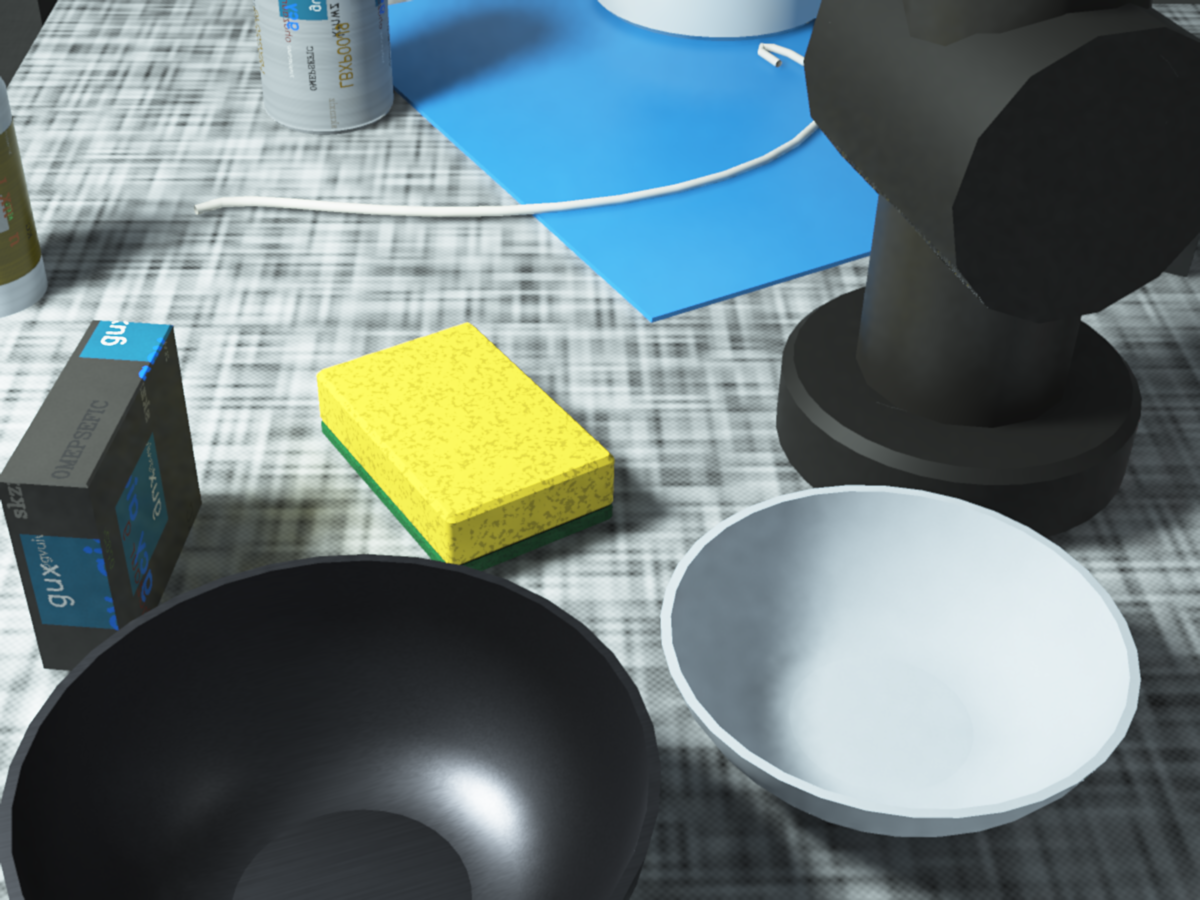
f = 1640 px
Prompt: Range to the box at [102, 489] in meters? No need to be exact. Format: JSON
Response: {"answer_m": 0.49}

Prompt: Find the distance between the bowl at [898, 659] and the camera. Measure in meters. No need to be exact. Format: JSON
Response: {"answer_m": 0.53}

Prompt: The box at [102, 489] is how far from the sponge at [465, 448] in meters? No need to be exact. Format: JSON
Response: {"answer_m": 0.13}

